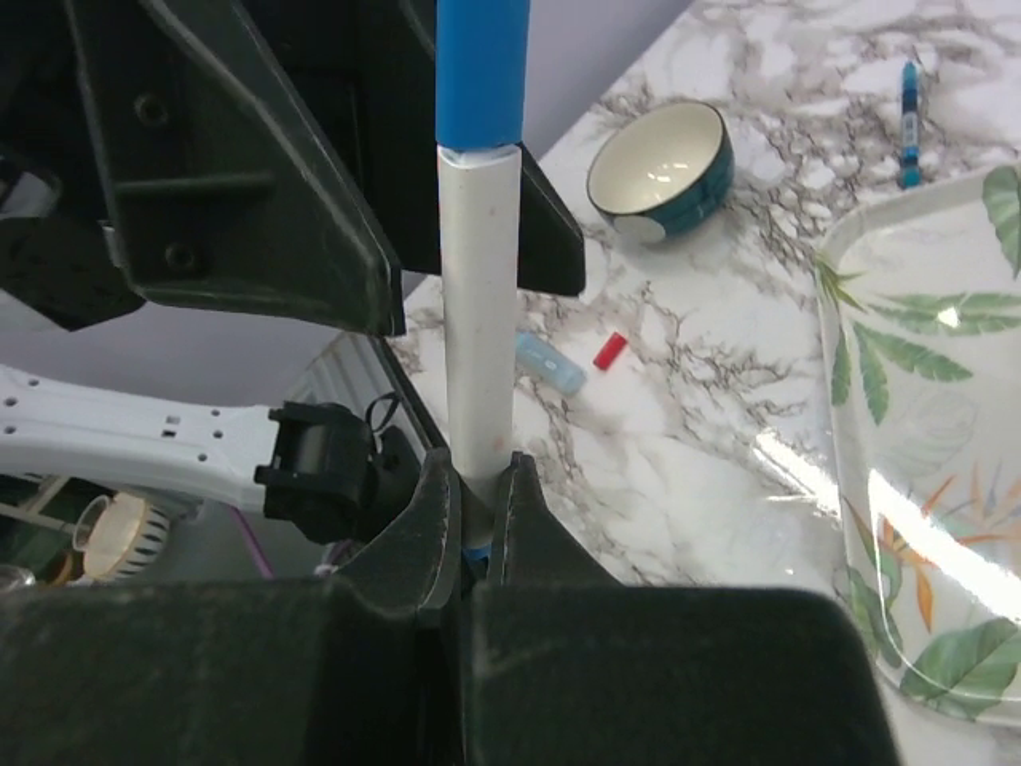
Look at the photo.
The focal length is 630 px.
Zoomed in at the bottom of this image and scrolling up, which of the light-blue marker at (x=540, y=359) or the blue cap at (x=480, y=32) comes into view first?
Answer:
the light-blue marker
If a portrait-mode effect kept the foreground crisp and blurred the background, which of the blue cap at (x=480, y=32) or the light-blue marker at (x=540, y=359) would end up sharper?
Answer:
the blue cap
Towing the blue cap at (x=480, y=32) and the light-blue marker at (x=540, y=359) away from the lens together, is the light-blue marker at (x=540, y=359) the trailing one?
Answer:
no
